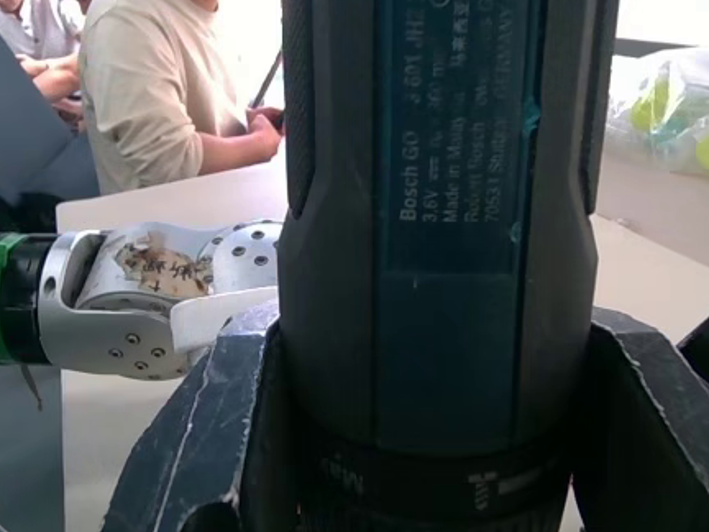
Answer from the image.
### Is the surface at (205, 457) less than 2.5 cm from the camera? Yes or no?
no

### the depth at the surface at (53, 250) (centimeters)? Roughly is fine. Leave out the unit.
27

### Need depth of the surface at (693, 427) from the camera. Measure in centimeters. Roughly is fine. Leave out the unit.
6

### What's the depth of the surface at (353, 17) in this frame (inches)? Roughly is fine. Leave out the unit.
2

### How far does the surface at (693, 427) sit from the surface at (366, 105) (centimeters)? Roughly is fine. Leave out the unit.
4

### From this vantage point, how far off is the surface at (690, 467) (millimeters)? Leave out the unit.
56

